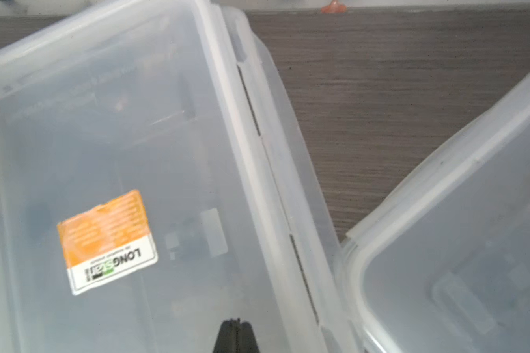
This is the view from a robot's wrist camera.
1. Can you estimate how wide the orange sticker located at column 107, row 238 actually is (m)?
0.043
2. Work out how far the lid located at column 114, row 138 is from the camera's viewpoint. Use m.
0.143
